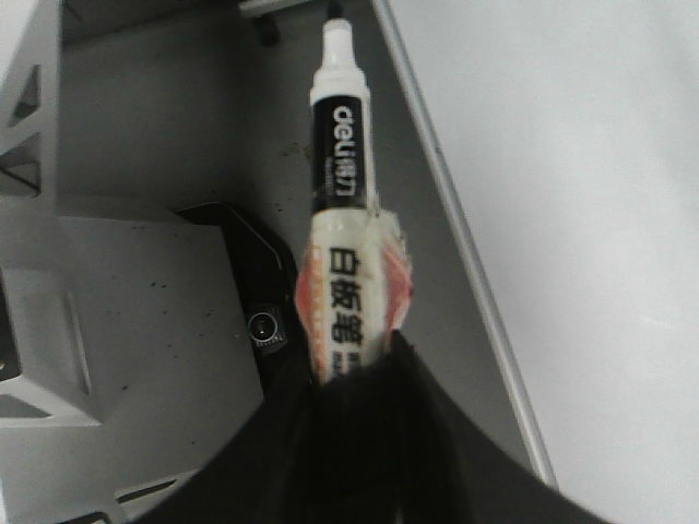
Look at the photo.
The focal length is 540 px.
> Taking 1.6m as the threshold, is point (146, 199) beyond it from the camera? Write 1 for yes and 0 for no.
0
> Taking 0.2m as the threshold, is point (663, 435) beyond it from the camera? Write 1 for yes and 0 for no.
1
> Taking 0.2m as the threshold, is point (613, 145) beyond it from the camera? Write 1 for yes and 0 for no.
1
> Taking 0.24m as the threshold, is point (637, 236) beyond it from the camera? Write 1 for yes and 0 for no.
1
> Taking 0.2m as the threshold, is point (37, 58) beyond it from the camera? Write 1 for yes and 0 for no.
1
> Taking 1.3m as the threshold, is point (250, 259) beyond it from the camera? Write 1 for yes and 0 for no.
0
